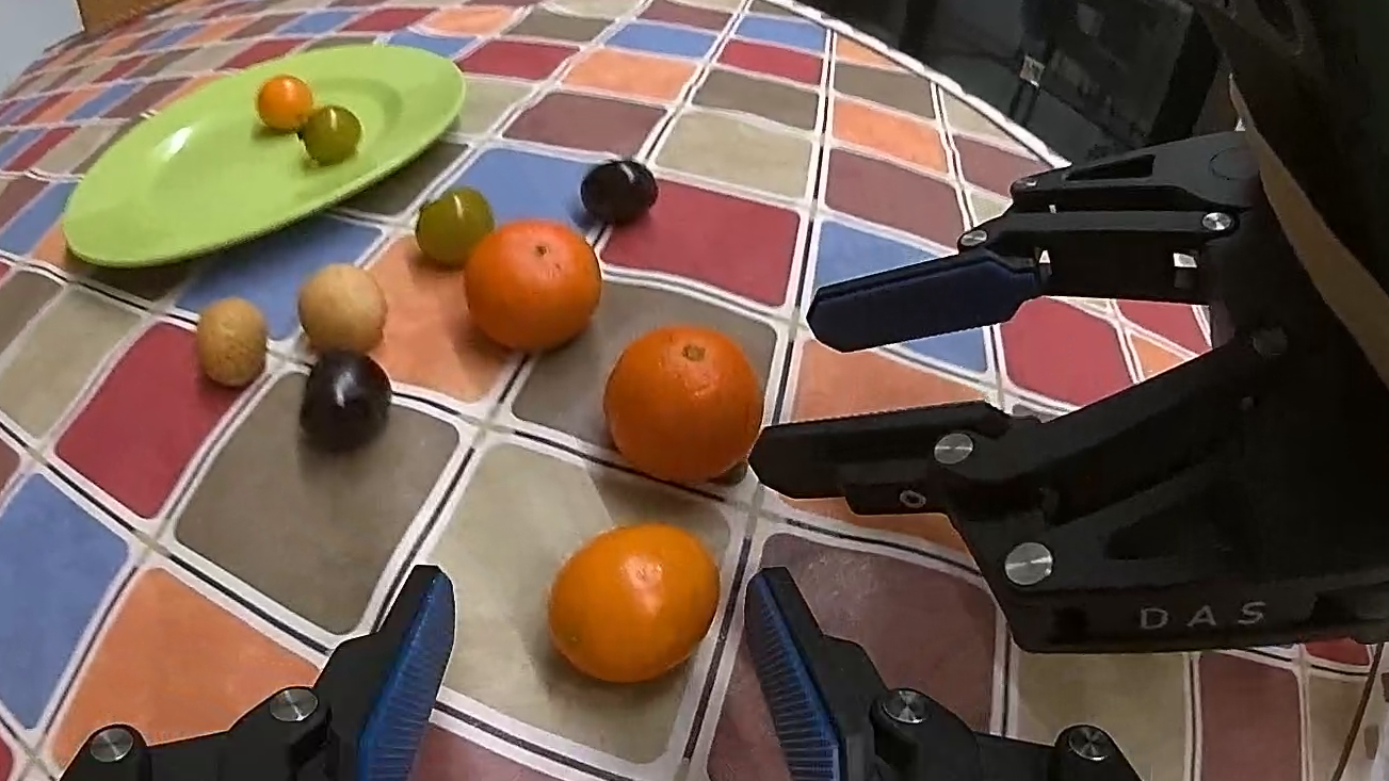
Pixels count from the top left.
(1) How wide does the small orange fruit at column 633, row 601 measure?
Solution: 3.6 cm
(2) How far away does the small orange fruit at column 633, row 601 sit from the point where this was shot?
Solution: 12.4 cm
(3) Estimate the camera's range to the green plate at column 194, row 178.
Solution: 27.4 cm
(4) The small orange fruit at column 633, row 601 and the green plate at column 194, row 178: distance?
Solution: 30.5 cm
